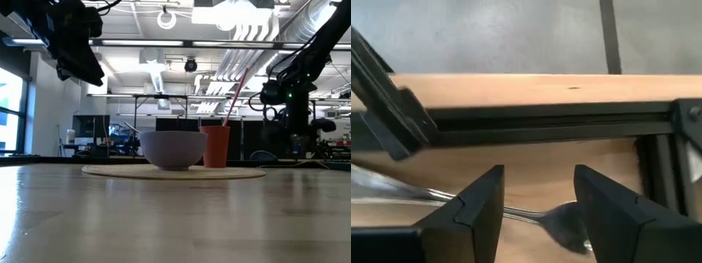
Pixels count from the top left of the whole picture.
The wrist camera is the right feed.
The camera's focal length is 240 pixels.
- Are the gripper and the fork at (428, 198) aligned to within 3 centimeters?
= nope
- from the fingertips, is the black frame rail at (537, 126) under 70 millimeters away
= yep
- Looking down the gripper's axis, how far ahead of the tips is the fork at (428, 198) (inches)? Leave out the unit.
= 0.3
